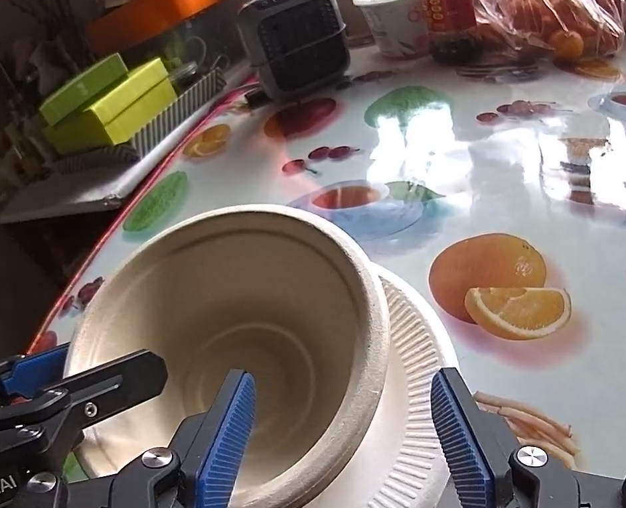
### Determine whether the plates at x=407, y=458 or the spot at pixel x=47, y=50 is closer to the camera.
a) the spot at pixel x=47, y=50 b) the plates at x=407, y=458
b

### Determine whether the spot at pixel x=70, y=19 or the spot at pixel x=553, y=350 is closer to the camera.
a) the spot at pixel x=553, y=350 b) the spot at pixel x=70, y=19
a

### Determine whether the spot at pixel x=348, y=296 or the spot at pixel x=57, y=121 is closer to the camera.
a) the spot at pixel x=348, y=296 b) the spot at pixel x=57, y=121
a

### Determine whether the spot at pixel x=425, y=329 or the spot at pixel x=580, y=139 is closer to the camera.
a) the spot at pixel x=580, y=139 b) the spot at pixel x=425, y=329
b

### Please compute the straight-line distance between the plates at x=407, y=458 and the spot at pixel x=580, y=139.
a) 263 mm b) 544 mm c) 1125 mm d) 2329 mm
a

